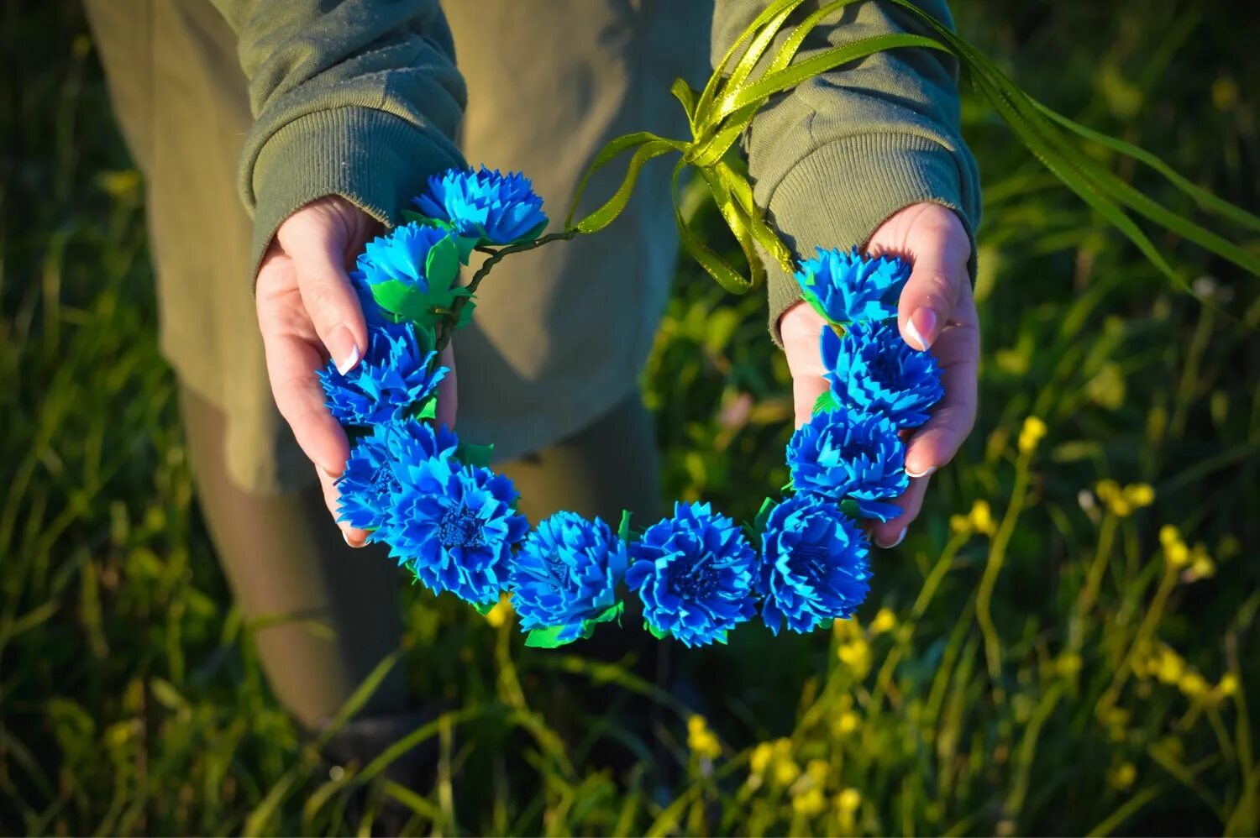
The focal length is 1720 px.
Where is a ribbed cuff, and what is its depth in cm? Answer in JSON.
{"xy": [340, 165], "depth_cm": 80.3}
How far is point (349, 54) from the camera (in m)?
0.845
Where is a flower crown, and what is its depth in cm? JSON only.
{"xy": [581, 551], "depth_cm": 76.8}
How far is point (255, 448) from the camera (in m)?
0.988
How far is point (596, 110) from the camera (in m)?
0.959
